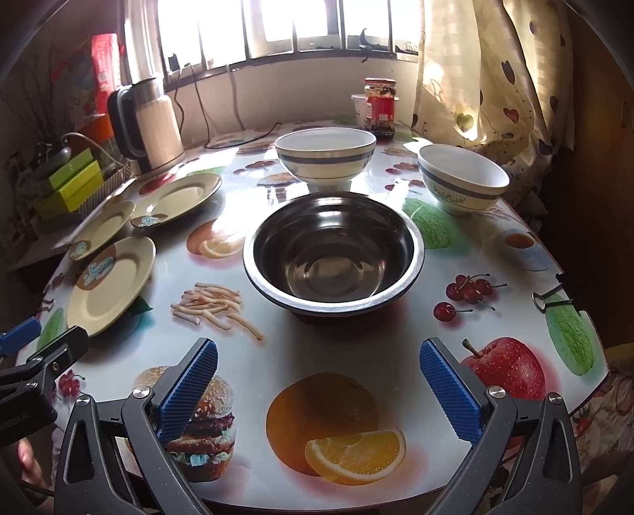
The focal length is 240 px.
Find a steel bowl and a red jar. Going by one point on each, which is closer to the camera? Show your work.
Steel bowl: at (334, 254), depth ≈ 20.6 cm
Red jar: at (380, 107), depth ≈ 39.5 cm
Compare the depths: 20.6 < 39.5
Closer to the camera: steel bowl
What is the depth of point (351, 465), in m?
0.099
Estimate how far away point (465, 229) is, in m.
0.226
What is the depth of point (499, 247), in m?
0.203
